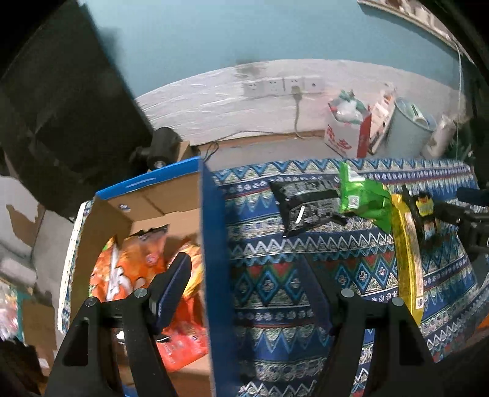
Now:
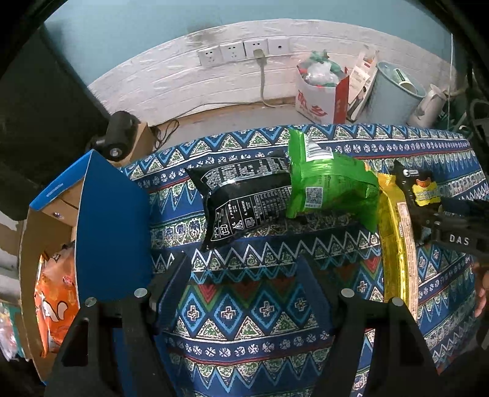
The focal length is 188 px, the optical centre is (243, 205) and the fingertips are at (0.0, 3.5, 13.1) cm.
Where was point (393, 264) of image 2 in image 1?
[403, 256]
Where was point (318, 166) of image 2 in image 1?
[356, 184]
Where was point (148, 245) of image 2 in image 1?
[226, 238]
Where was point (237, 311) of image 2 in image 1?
[301, 282]
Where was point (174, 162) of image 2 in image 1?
[249, 177]
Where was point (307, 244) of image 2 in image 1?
[345, 239]
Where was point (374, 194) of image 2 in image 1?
[388, 205]
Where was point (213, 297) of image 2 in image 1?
[285, 272]
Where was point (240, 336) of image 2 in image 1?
[302, 302]
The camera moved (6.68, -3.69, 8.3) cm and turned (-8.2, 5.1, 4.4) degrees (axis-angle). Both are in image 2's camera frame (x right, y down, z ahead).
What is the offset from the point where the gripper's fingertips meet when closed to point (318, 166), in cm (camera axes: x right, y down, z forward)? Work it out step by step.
In image 1: (356, 184)
Lens distortion: too large to triangulate
Depth ≈ 13.6 cm
Right of the camera ≈ 5.9 cm
Down from the camera ≈ -3.0 cm
From the fingertips = (right, down, depth) - fingertips = (5.9, -3.0, 13.6) - (0.0, 3.5, 13.1) = (5.9, -6.5, 0.5) cm
Would closing now pinch that exact spot? no
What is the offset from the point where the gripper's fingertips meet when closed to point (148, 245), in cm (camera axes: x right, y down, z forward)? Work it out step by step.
In image 1: (226, 238)
Lens distortion: too large to triangulate
Depth ≈ 20.5 cm
Right of the camera ≈ -11.5 cm
Down from the camera ≈ 4.8 cm
From the fingertips = (right, down, depth) - fingertips = (-11.5, 4.8, 20.5) - (0.0, 3.5, 13.1) = (-11.5, 1.3, 7.4) cm
Would closing now pinch that exact spot? no
